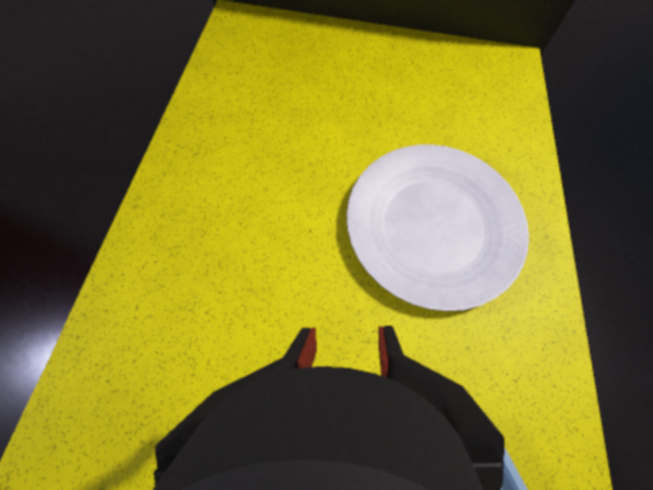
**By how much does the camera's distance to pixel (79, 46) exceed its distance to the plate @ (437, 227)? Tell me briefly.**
Close to 108.9cm.

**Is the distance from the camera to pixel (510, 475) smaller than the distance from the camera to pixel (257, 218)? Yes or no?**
Yes

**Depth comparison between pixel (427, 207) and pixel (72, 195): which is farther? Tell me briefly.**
Pixel (72, 195) lies farther out.

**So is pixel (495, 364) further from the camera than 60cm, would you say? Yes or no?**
No

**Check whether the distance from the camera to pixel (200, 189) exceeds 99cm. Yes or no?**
No

